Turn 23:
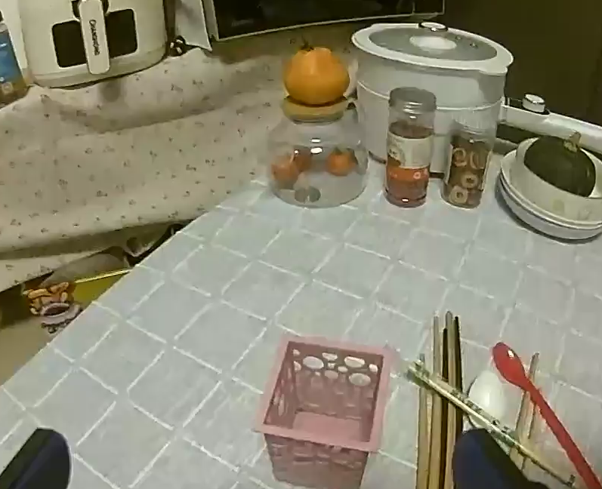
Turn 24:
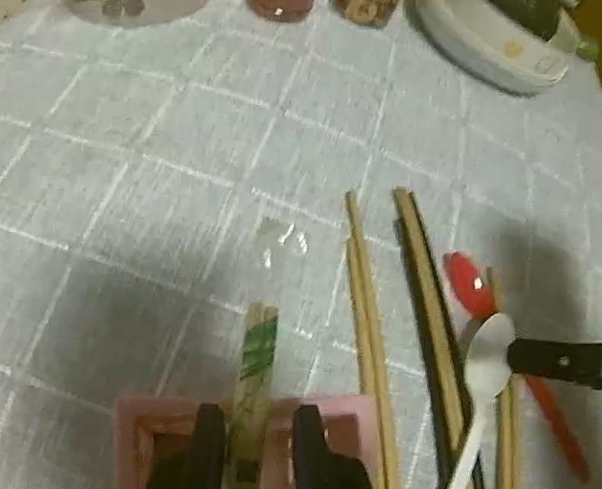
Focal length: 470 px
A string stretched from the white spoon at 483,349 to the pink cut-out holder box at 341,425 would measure 16 cm.
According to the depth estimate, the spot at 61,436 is 19 cm from the camera.
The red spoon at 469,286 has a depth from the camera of 28 cm.
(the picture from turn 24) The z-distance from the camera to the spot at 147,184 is 26 cm.
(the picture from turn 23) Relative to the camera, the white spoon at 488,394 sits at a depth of 36 cm.
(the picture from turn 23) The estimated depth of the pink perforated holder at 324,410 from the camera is 36 cm.
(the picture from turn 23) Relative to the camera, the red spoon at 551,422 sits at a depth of 35 cm.
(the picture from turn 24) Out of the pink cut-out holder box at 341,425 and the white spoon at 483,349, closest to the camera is the pink cut-out holder box.
